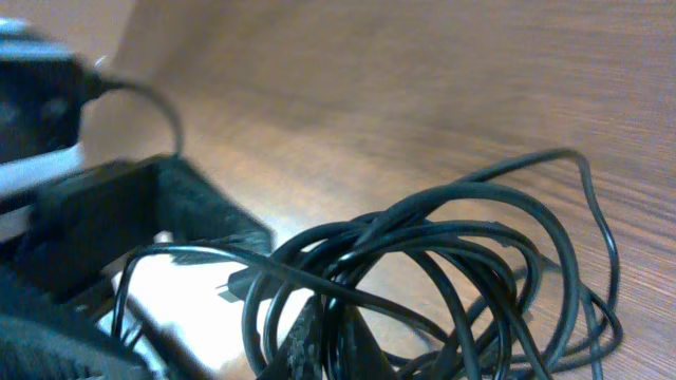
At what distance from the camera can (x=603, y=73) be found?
0.250m

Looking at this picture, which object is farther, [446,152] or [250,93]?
[250,93]

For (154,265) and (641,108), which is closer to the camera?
(641,108)

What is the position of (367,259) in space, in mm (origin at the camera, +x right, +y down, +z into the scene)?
(10, 21, 104)

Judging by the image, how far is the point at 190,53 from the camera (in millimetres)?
565

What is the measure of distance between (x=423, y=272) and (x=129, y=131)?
1.924 ft

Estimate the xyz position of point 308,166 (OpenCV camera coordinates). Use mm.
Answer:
(-29, -25, 382)

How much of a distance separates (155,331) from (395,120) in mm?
425

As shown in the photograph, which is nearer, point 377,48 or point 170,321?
point 377,48

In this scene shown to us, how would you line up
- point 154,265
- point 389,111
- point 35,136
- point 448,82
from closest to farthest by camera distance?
point 35,136 → point 448,82 → point 389,111 → point 154,265

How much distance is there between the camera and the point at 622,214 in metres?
0.228

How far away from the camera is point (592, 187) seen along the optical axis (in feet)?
0.786

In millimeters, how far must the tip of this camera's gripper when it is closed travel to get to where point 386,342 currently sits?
229

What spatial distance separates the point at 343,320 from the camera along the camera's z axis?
0.253 feet

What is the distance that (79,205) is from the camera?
0.507ft

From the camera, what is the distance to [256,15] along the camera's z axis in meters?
0.490

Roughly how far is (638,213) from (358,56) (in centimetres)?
28.2

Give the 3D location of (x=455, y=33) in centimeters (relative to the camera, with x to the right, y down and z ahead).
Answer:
(11.3, -14.6, 31.9)

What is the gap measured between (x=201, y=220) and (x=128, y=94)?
603mm

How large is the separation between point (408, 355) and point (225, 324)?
22.4 centimetres

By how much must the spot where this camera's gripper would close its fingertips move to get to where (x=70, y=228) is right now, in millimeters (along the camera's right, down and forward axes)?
(-119, -17, 58)

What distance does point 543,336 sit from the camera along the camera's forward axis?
23.8cm

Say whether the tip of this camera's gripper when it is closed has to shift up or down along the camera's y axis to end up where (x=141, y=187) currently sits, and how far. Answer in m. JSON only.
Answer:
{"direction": "up", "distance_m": 0.036}

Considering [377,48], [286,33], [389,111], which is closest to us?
[389,111]

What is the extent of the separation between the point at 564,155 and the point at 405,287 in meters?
0.162

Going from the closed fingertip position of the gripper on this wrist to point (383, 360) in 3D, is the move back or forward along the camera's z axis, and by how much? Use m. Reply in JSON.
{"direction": "back", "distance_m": 0.033}

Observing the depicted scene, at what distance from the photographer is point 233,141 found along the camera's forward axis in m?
0.459
